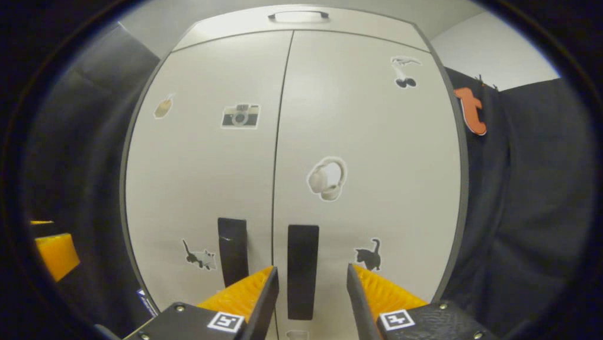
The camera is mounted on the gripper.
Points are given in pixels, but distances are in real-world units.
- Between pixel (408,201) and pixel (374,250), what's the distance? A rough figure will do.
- 7 cm or so.
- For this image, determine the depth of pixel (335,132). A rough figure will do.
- Approximately 19 cm.
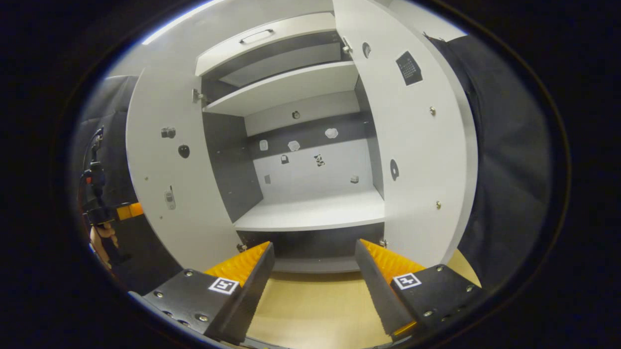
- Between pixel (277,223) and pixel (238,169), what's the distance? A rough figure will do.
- 26 cm or so.
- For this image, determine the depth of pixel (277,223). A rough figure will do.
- Approximately 41 cm.
